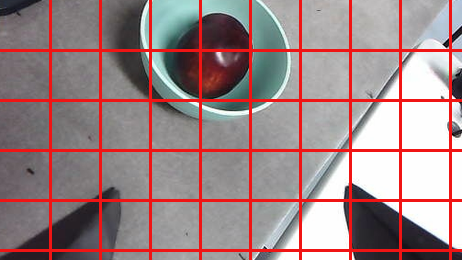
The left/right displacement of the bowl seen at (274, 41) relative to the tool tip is 32 millimetres to the right.
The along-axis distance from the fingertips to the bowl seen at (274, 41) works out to 235 millimetres.
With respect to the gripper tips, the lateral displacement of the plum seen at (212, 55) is 17 millimetres to the left.
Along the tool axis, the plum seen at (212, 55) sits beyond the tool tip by 194 millimetres.
